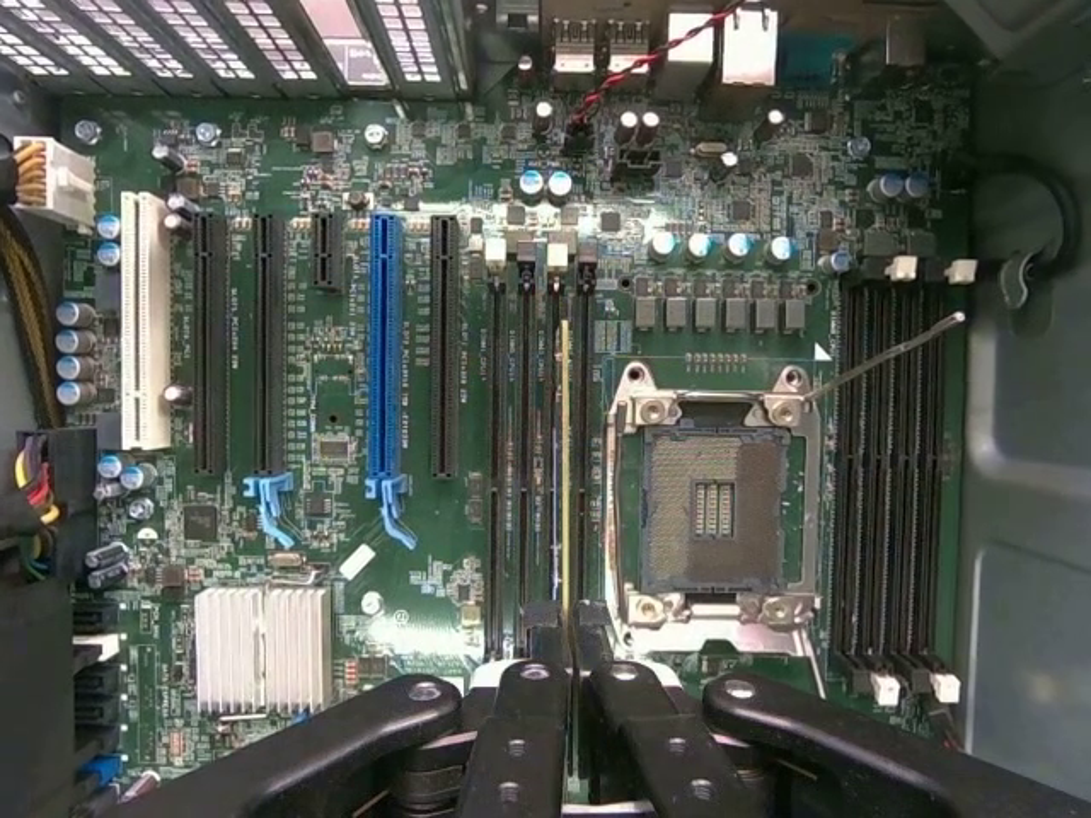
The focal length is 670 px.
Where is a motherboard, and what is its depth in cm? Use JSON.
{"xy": [440, 367], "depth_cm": 22.9}
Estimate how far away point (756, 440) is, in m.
0.237
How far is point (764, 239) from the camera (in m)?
0.237
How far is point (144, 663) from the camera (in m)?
0.239
